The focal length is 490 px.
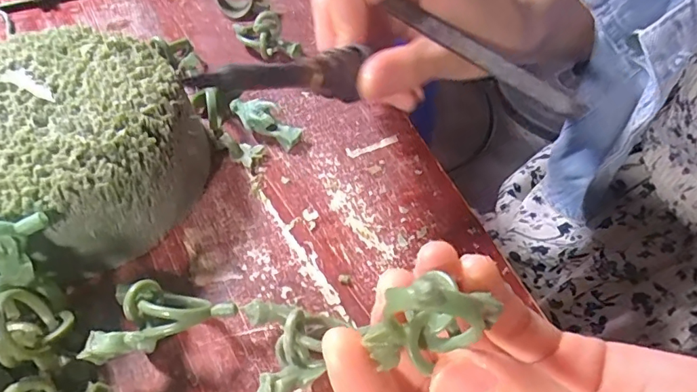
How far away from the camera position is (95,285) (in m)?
0.191

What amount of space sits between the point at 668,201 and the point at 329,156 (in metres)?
0.215

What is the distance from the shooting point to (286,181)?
23.0cm

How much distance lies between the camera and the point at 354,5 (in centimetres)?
21.0

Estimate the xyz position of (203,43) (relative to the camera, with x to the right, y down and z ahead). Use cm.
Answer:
(-8.6, -9.1, 29.0)

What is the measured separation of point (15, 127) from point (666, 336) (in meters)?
0.349

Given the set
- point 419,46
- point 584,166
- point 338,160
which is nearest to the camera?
point 419,46

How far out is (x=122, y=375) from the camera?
0.171 meters

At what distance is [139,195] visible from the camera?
0.608ft

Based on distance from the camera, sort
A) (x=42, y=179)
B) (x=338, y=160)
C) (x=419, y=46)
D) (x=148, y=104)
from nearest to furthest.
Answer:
(x=42, y=179) < (x=148, y=104) < (x=419, y=46) < (x=338, y=160)

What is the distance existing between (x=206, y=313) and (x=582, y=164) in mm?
307

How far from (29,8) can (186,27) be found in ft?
0.315

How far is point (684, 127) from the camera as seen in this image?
24.3cm

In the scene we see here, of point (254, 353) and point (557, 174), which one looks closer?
point (254, 353)

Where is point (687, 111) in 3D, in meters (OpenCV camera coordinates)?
(0.165, -0.041, 0.237)

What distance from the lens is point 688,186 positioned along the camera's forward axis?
0.949 feet

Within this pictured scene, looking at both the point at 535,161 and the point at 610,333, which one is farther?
the point at 535,161

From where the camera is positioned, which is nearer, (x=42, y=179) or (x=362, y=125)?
(x=42, y=179)

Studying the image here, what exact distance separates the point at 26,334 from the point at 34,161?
2.32 inches

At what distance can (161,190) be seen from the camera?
0.634 feet

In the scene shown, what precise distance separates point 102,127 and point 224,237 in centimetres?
6.4

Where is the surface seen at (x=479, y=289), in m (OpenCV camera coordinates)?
(0.035, 0.025, 0.129)

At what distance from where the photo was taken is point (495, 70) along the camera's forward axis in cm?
20.4
